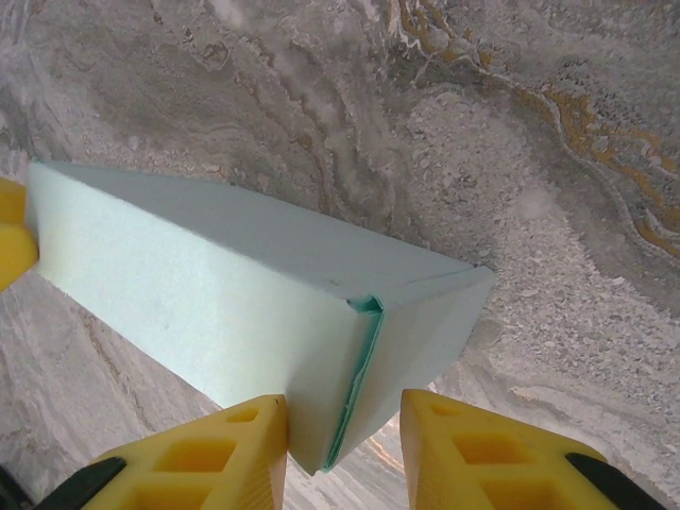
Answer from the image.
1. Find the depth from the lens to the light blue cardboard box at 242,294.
Approximately 0.096 meters.
